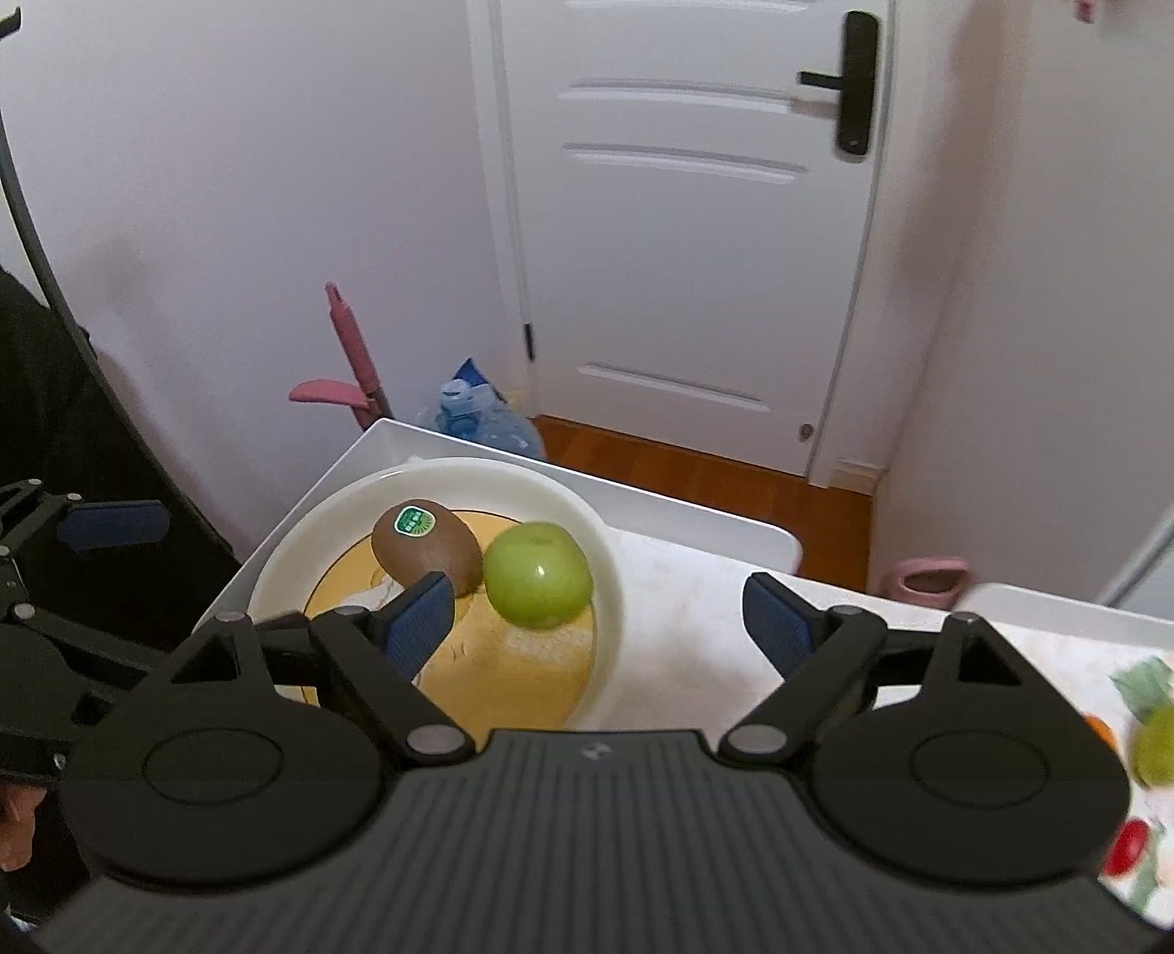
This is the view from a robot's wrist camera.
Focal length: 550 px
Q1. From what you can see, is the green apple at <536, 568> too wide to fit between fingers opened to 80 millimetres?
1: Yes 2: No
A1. 2

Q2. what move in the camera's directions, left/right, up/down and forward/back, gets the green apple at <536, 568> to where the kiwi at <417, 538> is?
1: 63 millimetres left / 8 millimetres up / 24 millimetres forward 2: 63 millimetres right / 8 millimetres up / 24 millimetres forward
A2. 1

